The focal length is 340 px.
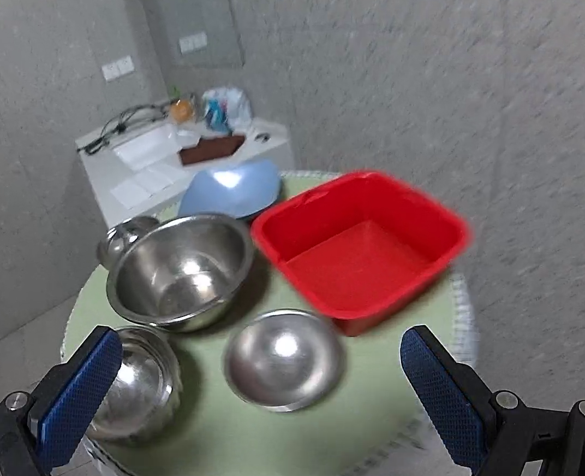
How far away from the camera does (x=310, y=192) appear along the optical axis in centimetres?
46.5

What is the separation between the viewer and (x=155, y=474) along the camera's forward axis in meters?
0.25

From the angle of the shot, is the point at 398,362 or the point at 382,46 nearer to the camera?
the point at 398,362

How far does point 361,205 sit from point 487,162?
271mm

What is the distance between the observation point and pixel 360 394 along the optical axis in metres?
0.31

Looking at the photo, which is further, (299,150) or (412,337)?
(299,150)

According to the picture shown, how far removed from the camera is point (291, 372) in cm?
33.6

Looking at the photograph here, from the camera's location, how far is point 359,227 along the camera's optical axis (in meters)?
0.52

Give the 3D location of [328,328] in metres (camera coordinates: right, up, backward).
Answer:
(0.040, -0.098, -0.355)

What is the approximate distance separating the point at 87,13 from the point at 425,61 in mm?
1658

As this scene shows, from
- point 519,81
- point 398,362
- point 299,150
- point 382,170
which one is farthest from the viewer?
point 299,150

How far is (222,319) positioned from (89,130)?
1603 mm

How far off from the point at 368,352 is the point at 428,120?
0.47 metres

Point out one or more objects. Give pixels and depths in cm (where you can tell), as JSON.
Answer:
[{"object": "white counter", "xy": [100, 176], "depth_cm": 106.8}, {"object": "upturned blue bowl", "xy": [233, 189], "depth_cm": 62.0}, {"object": "round green table", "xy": [266, 446], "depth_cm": 27.8}, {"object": "red square basin", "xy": [359, 243], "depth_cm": 48.9}, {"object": "medium steel bowl", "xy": [134, 390]}, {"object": "large steel bowl", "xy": [179, 271], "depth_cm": 48.4}]

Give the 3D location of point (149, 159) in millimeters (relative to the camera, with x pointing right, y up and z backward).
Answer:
(-536, 297, -1164)

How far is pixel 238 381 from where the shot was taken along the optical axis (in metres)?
0.32

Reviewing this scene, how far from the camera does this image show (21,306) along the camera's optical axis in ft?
5.08

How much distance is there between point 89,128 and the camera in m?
1.47
